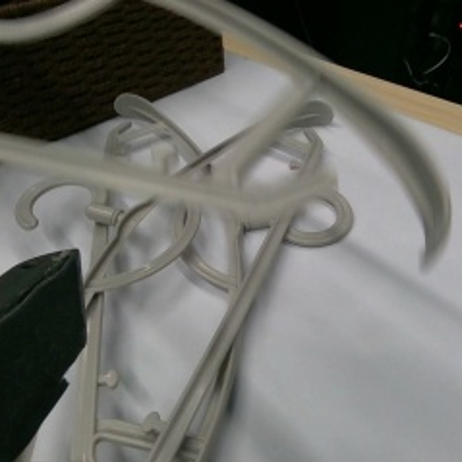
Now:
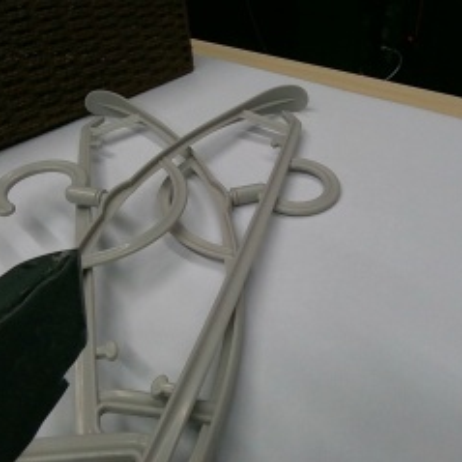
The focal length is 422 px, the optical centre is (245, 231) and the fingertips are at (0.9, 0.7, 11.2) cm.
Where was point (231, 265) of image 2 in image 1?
[235, 296]
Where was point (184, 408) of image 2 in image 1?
[173, 445]
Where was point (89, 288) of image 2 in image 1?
[98, 313]
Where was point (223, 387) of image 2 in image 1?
[211, 425]
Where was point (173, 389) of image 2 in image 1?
[163, 426]
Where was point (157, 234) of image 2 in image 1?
[169, 259]
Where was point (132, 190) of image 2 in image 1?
[149, 209]
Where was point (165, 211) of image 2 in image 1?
[178, 234]
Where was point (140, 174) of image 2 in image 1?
[157, 194]
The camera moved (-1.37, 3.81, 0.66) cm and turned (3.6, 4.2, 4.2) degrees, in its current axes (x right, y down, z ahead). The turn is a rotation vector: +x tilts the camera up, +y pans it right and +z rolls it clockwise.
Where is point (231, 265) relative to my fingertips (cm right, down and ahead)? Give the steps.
In image 1: (235, 296)
Lens distortion: small
Corrected for the turn = (235, 296) rotated by (-3.6, -4.2, -4.2) degrees = (210, 325)
Disparity in y = 325 − 265 = 60 px
Pixels from centre = 325 − 231 = 94 px
Depth = (focal length × move down − pixels from centre × move ahead) ÷ disparity = (422 × 3.81 − 94 × 0.66) ÷ 60 = (1607.82 − 62.04) ÷ 60 = 1545.78 ÷ 60 = 25.8 cm
Right of the camera = (x − centre x) × depth ÷ focal length = (231 − 245) × 25.8 ÷ 422 = -0.9 cm
Down from the camera = (y − centre y) × depth ÷ focal length = (265 − 231) × 25.8 ÷ 422 = 2.1 cm
Offset = (right, down, depth) − fingertips = (-0.9, 2.1, 25.8) − (0.9, 0.7, 11.2) = (-1.8, 1.4, 14.6) cm
Between the fingers? no
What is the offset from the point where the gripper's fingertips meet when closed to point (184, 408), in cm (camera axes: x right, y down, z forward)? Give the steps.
In image 1: (173, 445)
Lens distortion: small
Corrected for the turn = (173, 445) rotated by (-3.6, -4.2, -4.2) degrees = (155, 489)
Disparity in y = 489 − 408 = 81 px
Pixels from centre = 489 − 231 = 258 px
Depth = (focal length × move down − pixels from centre × move ahead) ÷ disparity = (422 × 3.81 − 258 × 0.66) ÷ 81 = (1607.82 − 170.28) ÷ 81 = 1437.54 ÷ 81 = 17.7 cm
Right of the camera = (x − centre x) × depth ÷ focal length = (184 − 245) × 17.7 ÷ 422 = -2.6 cm
Down from the camera = (y − centre y) × depth ÷ focal length = (408 − 231) × 17.7 ÷ 422 = 7.4 cm
Offset = (right, down, depth) − fingertips = (-2.6, 7.4, 17.7) − (0.9, 0.7, 11.2) = (-3.5, 6.7, 6.5) cm
Between the fingers? no
